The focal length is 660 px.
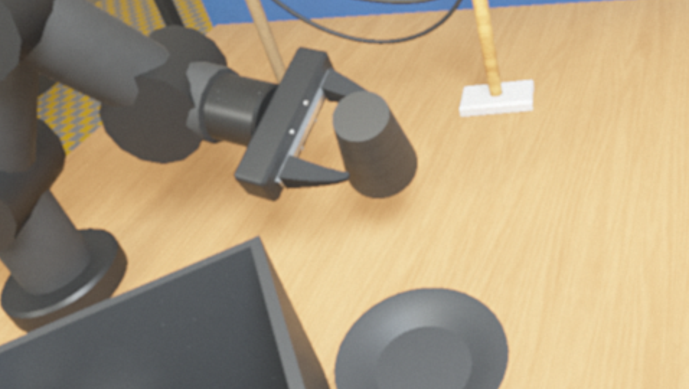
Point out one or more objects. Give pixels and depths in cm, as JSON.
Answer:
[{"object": "plate", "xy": [421, 362], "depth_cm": 57.7}, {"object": "cup", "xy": [374, 146], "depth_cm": 58.5}]

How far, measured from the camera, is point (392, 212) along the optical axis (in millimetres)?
746

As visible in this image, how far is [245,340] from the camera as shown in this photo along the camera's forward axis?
1.792 feet

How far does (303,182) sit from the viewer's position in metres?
0.626

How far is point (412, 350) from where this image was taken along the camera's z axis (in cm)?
58.9

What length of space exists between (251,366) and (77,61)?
1.031ft

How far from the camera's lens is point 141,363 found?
52.8 cm

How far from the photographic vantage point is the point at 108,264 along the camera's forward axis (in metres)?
0.766

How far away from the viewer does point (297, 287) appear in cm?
69.8

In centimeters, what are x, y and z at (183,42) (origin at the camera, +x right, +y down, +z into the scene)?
(-17.1, -16.3, 70.4)

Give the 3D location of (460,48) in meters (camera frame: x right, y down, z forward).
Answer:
(0.180, -0.226, 0.998)

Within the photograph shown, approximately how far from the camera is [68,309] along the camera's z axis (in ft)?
2.420
